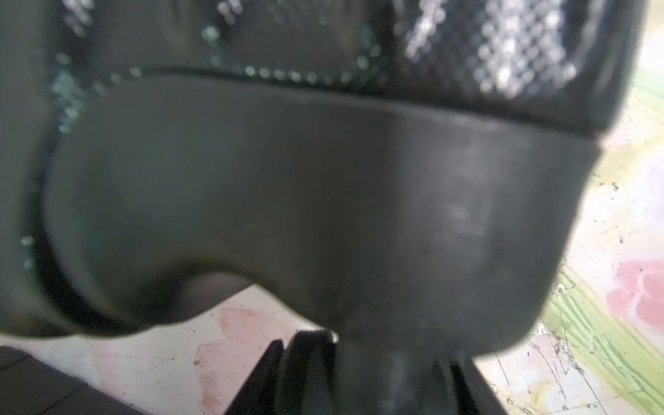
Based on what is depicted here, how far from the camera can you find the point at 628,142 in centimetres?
20.5

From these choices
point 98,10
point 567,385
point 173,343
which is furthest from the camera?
point 173,343

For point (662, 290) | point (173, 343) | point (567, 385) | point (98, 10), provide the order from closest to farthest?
point (98, 10), point (662, 290), point (567, 385), point (173, 343)

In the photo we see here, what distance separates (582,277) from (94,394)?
43.3cm

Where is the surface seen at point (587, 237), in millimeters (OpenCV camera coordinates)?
(183, 20, 222)

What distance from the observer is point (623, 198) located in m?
0.211

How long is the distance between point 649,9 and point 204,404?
18.13 inches

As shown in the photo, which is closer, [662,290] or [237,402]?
[237,402]

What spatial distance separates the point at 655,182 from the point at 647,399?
0.476 ft

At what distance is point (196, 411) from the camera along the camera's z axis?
338 millimetres

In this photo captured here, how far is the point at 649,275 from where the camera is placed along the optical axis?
21.4 cm

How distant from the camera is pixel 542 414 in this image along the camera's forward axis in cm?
24.9

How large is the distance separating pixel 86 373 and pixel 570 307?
1.450ft

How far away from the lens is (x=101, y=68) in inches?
2.05

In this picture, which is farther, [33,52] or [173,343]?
[173,343]

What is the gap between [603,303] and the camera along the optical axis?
0.225 metres

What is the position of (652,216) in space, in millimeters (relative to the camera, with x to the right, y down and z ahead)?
(222, 6, 208)

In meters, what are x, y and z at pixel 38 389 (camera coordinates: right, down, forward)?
(-0.257, 0.148, 0.337)

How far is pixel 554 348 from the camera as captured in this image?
0.240 metres

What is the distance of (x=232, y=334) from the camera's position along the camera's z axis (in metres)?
0.316

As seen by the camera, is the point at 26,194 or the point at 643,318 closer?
the point at 26,194

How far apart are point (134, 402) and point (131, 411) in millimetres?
14

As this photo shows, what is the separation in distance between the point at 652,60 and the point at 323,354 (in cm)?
27.6
